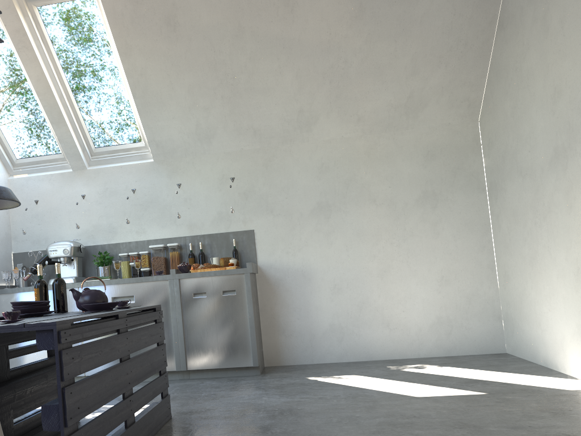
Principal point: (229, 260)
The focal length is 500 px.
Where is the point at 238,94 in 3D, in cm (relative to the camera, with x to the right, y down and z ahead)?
(11, -167, 500)

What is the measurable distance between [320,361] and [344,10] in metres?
3.38

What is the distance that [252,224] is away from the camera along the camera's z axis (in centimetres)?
539

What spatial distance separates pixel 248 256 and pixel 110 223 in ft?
5.33

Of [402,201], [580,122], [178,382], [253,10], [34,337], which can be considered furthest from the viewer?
[402,201]

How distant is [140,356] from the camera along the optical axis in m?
2.98

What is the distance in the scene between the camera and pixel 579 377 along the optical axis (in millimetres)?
3635

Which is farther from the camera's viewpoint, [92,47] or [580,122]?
[92,47]

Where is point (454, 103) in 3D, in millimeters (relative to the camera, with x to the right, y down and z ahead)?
(2271, -1566, 4960)

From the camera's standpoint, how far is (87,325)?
2373mm

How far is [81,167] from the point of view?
570cm

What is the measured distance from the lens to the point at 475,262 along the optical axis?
5.03 metres

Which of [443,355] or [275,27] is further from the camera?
[443,355]

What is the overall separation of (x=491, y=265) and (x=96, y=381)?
4.26 metres

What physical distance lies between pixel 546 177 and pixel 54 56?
14.9 feet

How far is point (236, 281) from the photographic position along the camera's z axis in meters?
4.85

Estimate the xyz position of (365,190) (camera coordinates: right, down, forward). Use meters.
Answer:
(1.45, -0.74, 5.23)

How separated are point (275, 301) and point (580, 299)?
270 cm

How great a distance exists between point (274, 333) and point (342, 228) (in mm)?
1336

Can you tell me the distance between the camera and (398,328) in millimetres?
5120

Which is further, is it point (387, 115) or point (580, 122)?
point (387, 115)

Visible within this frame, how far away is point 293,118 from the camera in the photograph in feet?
16.9

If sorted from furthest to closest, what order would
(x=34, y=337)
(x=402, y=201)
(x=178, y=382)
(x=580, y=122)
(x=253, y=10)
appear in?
1. (x=402, y=201)
2. (x=178, y=382)
3. (x=253, y=10)
4. (x=580, y=122)
5. (x=34, y=337)
